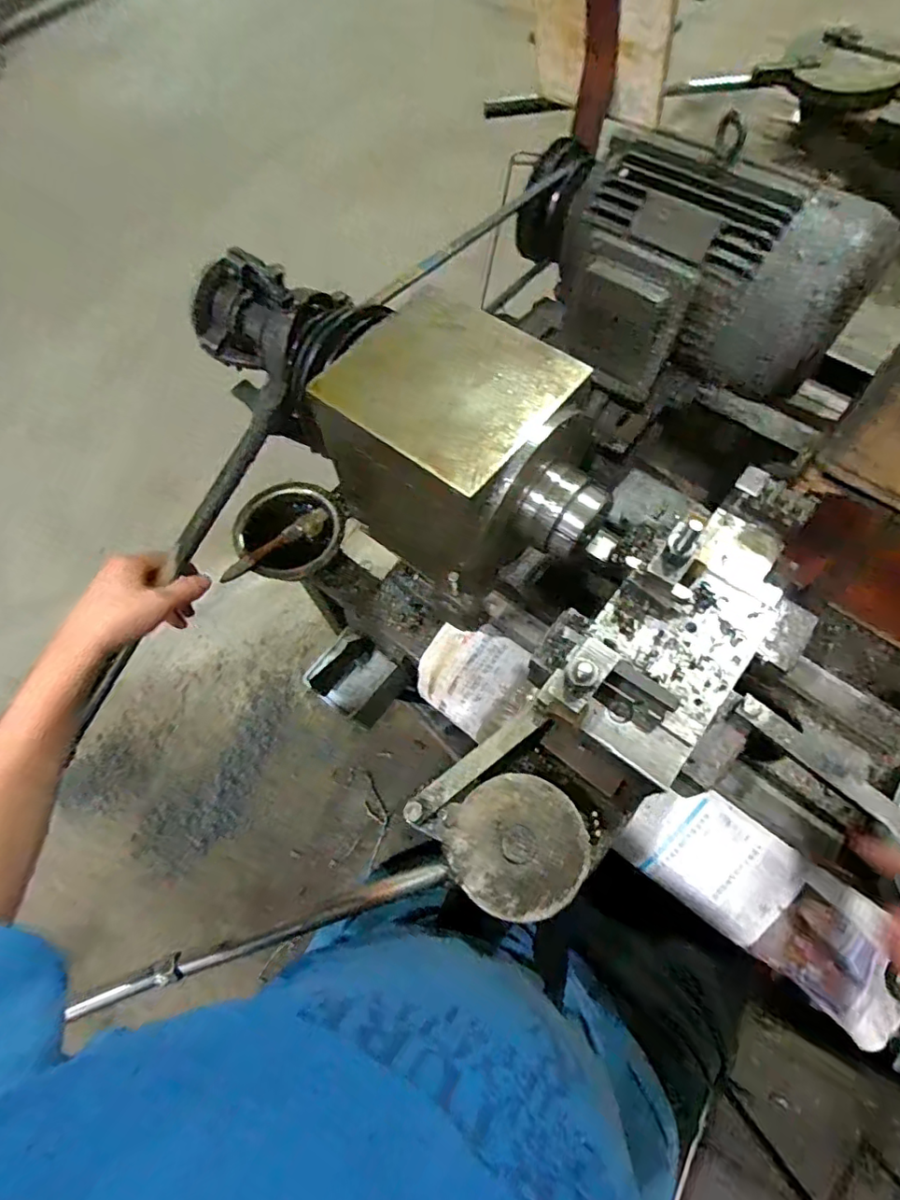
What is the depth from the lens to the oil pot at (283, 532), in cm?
68.6
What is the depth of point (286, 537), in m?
0.657
